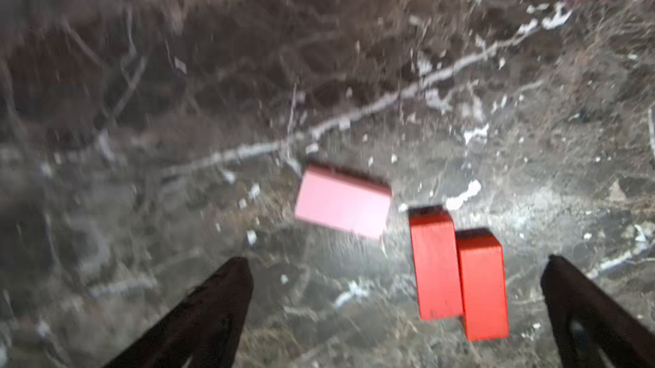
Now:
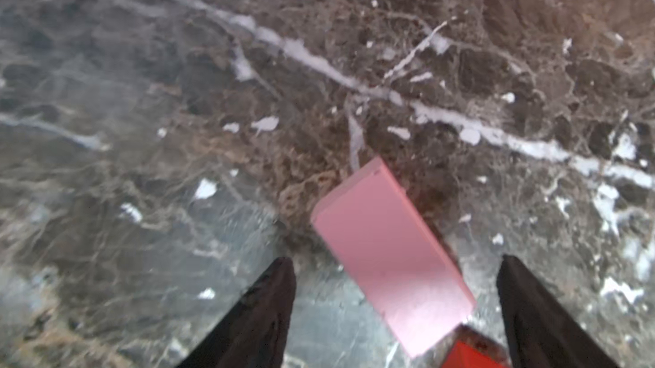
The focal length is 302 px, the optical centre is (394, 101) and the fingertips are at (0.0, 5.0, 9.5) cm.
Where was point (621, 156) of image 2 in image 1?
[425, 72]
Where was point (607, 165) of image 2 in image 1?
[421, 82]
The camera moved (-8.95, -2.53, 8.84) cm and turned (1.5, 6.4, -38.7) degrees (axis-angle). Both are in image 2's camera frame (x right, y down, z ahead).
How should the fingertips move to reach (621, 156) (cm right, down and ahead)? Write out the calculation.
In image 1: (425, 72)
Lens distortion: small
With the camera's turn undone = (425, 72) rotated by (-1.5, -6.4, 38.7) degrees = (402, 94)
Shift in x = 402 − 621 = -219 px
Pixels from centre = 402 − 394 = 8 px
Depth = (focal length × move right − pixels from centre × move ahead) / shift = (302 × (-8.95) − 8 × 8.84) / (-219) = (-2702.9 − 70.72) / (-219) = -2773.62 / (-219) = 12.7 cm
Right of the camera = (x − centre x) × depth / focal length = (621 − 394) × 12.7 / 302 = 9.5 cm
Down from the camera = (y − centre y) × depth / focal length = (156 − 101) × 12.7 / 302 = 2.3 cm
Offset = (right, down, depth) − fingertips = (9.5, 2.3, 12.7) − (0.0, 5.0, 9.5) = (9.5, -2.7, 3.2) cm
If I closed now, would that point be between the fingertips? no
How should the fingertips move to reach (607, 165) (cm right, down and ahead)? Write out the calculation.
In image 1: (421, 82)
Lens distortion: small
With the camera's turn undone = (421, 82) rotated by (-1.5, -6.4, 38.7) degrees = (393, 99)
Shift in x = 393 − 607 = -214 px
Pixels from centre = 393 − 394 = -1 px
Depth = (focal length × move right − pixels from centre × move ahead) / shift = (302 × (-8.95) − (-1) × 8.84) / (-214) = (-2702.9 − (-8.84)) / (-214) = -2694.06 / (-214) = 12.6 cm
Right of the camera ≈ 8.9 cm
Down from the camera ≈ 2.5 cm
Offset = (right, down, depth) − fingertips = (8.9, 2.5, 12.6) − (0.0, 5.0, 9.5) = (8.9, -2.5, 3.1) cm
If I closed now, would that point be between the fingertips? no
